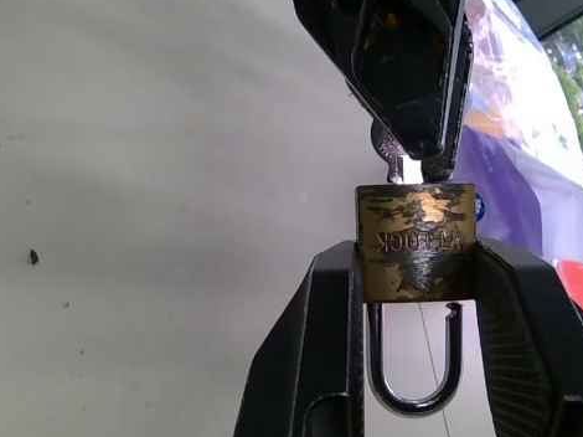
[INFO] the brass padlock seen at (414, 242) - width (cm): 2.4
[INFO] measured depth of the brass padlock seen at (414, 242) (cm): 9.6
